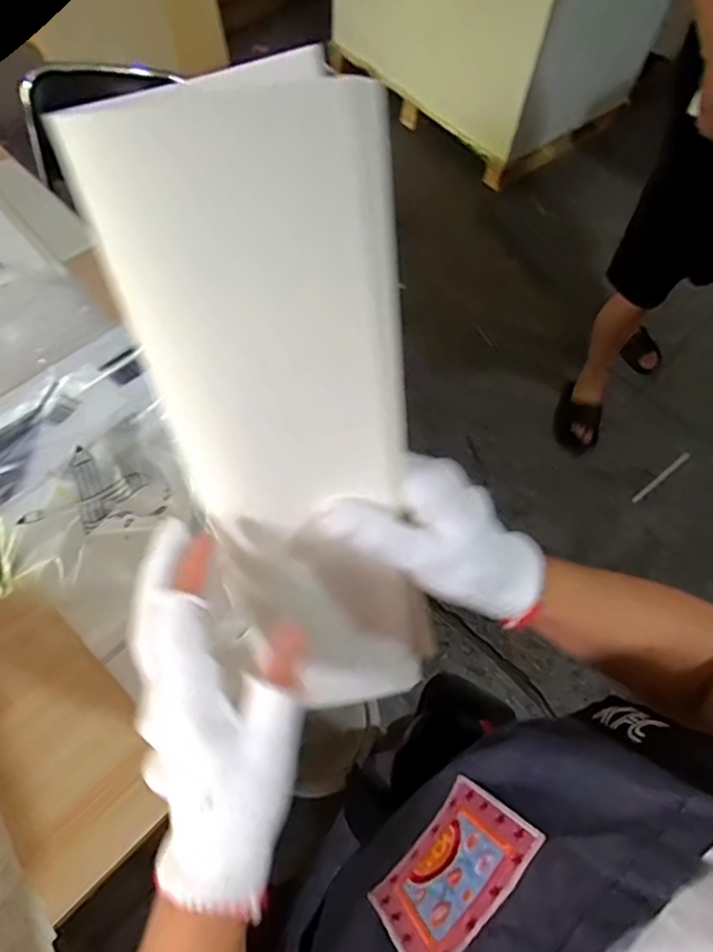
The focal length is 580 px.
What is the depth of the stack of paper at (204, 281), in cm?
26.8
